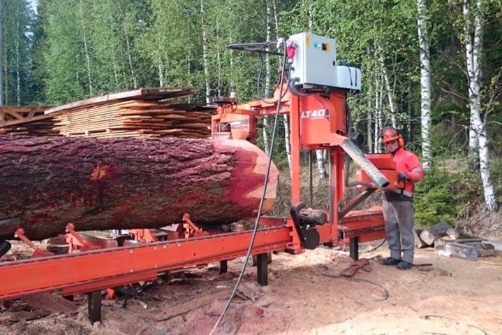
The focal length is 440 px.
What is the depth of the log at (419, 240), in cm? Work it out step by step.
Edge pixels: (415, 229), (422, 248)
Physical span ~ 33.5 cm
Apparent span = sqrt((422 - 415)**2 + (248 - 229)**2) = 20 px
Distance = focal length * physical span / apparent span = 440 * 33.5 / 20 = 737.0 cm
